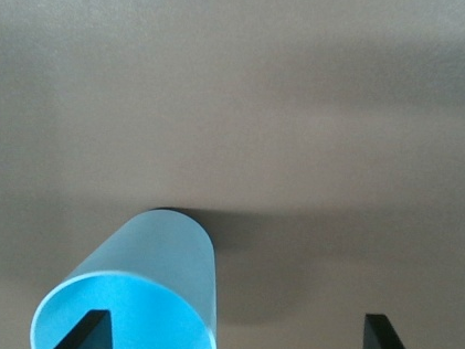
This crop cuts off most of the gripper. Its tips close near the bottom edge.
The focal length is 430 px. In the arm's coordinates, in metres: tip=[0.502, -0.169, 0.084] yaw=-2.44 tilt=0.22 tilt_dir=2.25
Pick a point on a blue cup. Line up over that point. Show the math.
Blue cup: at (149, 274)
Where the gripper would land: (248, 233)
Offset right in the image: about -0.035 m
Offset up in the image: about 0.020 m (measured in the arm's xy plane; from this camera angle, the point appears below the landing spot)
Image right, in the arm's axes = (cos(yaw), sin(yaw)) = (cos(-2.44), sin(-2.44)) = (-0.764, -0.645)
Image up, in the arm's axes = (-sin(yaw), cos(yaw)) = (0.645, -0.764)
Move = offset right * image right + offset up * image up = -0.035 * (-0.764, -0.645) + 0.020 * (0.645, -0.764) = (0.040, 0.007) m
Target = tip + move = (0.502, -0.169) + (0.040, 0.007) = (0.542, -0.162) m
Distance to move = sqrt(0.040^2 + 0.007^2) = 0.041 m
Lined up before the move (within 0.02 m)? 0.041 >= 0.02, so no
